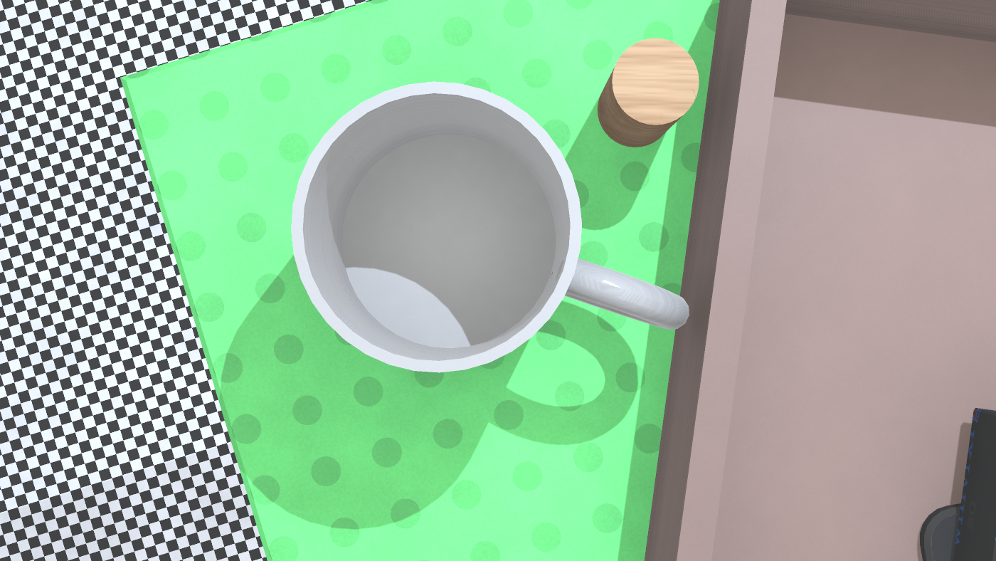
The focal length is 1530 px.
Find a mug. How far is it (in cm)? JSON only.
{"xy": [449, 231], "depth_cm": 49.3}
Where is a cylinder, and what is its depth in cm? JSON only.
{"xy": [647, 92], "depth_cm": 43.3}
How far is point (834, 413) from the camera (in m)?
0.49
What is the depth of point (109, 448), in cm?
125.4
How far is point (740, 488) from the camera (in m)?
0.49
